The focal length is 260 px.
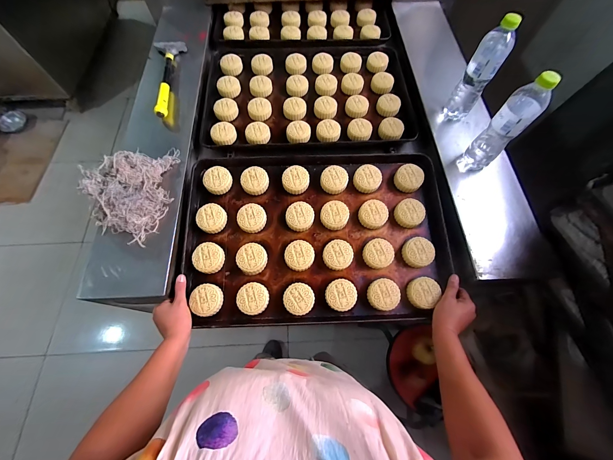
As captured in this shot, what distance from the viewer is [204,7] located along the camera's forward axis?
36.45 inches

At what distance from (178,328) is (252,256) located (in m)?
0.197

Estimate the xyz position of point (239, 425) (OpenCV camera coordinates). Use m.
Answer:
(-0.063, 0.183, 0.242)

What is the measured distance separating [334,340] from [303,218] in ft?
3.175

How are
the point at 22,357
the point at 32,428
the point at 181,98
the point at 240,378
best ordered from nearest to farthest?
1. the point at 240,378
2. the point at 181,98
3. the point at 32,428
4. the point at 22,357

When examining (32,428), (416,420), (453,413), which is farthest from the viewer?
(32,428)

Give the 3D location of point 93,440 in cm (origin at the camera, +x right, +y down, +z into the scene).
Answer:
(-26.4, 26.0, 32.0)

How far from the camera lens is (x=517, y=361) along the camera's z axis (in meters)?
0.922

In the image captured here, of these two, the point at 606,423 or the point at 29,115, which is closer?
the point at 606,423

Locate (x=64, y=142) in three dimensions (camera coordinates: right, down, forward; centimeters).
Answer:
(-169.6, -61.0, 180.6)

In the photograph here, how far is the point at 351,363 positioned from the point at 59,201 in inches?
83.23

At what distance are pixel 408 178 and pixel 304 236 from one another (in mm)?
289

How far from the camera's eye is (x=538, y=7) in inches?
45.46

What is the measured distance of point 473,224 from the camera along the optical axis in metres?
0.929

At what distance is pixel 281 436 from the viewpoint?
9.60 inches

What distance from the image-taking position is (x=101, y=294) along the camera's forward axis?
20.90 inches

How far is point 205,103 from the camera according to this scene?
2.467 feet

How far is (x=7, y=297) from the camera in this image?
1529 millimetres

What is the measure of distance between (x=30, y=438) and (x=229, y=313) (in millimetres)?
1465

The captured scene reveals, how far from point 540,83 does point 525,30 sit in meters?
1.197

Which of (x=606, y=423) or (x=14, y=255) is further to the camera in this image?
(x=14, y=255)

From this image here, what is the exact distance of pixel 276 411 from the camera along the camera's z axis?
26.6 cm
